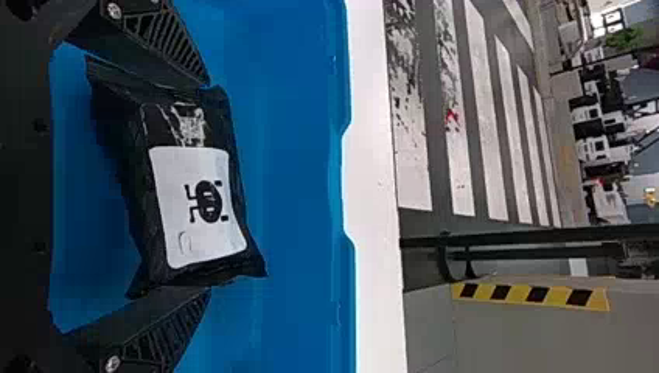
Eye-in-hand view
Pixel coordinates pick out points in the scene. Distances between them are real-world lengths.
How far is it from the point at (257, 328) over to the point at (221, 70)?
Around 0.20 m

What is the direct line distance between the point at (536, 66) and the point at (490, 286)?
Around 5.25 m

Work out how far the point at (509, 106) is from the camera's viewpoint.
Around 3.96 m

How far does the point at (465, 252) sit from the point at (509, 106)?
Around 2.55 m

